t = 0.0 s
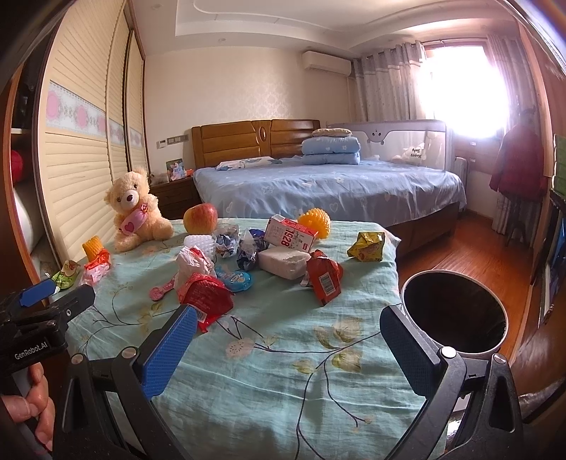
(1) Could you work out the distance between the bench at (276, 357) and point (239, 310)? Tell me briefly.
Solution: 0.091 meters
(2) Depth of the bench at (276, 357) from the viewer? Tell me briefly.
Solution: 0.198 meters from the camera.
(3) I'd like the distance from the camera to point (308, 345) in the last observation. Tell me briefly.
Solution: Point (308, 345) in the last observation sits about 0.210 meters away.
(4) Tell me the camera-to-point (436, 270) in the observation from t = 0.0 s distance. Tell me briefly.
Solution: Somewhere near 0.327 meters.
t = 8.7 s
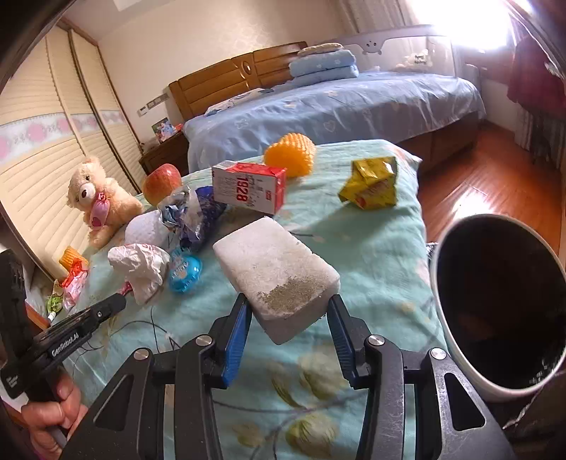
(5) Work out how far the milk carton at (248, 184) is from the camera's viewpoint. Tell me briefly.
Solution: I'd estimate 0.232 meters.
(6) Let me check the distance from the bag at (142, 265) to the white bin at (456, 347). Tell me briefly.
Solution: 0.291 meters or so.
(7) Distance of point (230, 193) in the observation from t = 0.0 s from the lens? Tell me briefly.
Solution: Roughly 0.731 meters.
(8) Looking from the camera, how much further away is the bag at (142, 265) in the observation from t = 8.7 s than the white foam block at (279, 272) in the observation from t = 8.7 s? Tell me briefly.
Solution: Roughly 0.078 meters.
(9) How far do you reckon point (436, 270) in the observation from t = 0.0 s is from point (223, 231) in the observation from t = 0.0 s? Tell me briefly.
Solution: Estimated: 0.408 meters.
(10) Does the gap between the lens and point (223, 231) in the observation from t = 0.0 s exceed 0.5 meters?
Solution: no
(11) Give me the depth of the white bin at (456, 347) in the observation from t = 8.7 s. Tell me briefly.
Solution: Its depth is about 0.103 meters.
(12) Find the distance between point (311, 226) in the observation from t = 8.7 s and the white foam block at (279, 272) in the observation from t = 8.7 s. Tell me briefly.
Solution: ~0.100 meters
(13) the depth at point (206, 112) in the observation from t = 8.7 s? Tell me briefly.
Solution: Maybe 1.784 meters.
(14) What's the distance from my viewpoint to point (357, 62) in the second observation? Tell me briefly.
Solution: About 1.538 meters from the camera.
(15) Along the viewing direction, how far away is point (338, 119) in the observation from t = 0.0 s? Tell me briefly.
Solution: Depth: 2.945 meters.
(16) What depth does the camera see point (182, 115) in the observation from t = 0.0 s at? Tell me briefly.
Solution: Point (182, 115) in the observation from t = 0.0 s sits about 2.051 meters away.
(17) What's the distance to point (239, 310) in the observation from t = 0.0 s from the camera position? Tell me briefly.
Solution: It's roughly 0.267 meters from the lens.
